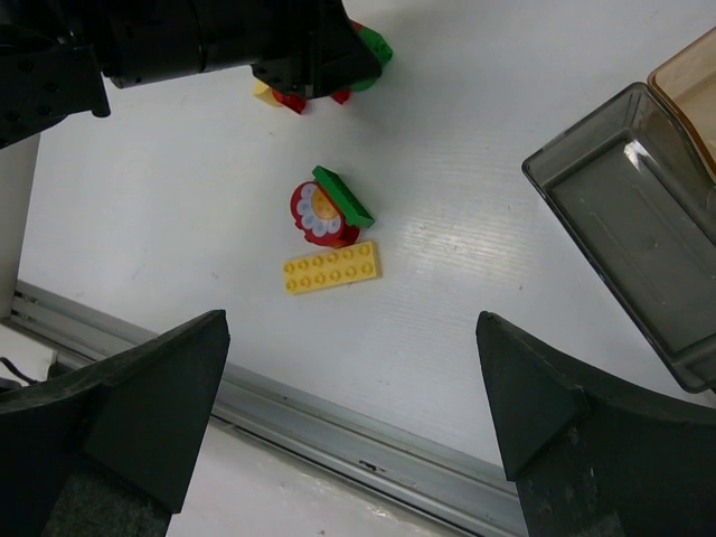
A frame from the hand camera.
| the flat yellow plate @ 330,267/the smoky containers @ 632,213 closer to camera | The smoky containers |
| the flat yellow plate @ 330,267 width | 30 mm |
| estimated depth of the metal rail @ 370,448 | 386 mm |
| the green brick @ 344,197 depth value | 369 mm |
